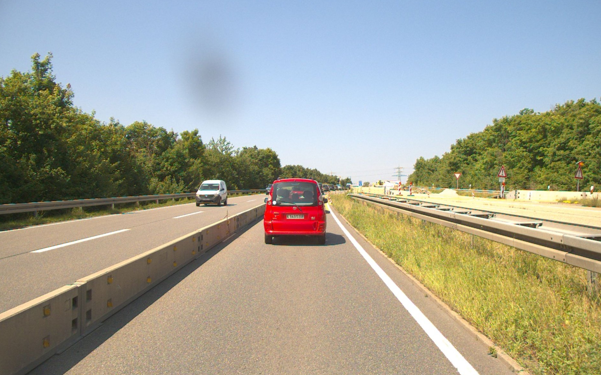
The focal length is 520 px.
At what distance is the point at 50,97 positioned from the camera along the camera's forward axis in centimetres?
2769

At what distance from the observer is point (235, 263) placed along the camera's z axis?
33.2 ft

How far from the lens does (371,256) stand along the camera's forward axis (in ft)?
36.2

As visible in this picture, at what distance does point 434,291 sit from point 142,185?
3853 centimetres

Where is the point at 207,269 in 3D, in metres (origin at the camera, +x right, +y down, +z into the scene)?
(-1.66, 1.40, 9.25)

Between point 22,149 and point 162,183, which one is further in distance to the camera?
point 162,183

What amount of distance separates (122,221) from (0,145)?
7555 mm

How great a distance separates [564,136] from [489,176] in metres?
16.1

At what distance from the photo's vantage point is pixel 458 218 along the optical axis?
31.8 ft

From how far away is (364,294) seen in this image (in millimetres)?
7269

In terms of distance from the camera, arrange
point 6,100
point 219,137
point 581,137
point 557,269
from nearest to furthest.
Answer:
point 557,269 → point 6,100 → point 581,137 → point 219,137

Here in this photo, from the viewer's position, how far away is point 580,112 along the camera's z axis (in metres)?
54.7

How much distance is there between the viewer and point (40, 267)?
9.41 meters

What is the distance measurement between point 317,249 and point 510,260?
5.65 m

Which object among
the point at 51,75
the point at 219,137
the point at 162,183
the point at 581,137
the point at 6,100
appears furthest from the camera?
the point at 219,137

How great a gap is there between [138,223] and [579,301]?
690 inches

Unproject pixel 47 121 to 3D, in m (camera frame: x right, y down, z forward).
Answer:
(-12.22, -3.06, 25.19)

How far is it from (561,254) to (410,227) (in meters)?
7.72

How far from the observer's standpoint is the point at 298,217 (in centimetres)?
1304

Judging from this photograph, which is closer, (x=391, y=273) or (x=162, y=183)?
(x=391, y=273)

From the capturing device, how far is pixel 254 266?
9.77m

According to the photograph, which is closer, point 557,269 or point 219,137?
point 557,269

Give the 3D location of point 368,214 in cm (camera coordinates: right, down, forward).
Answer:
(266, 100, 2036)
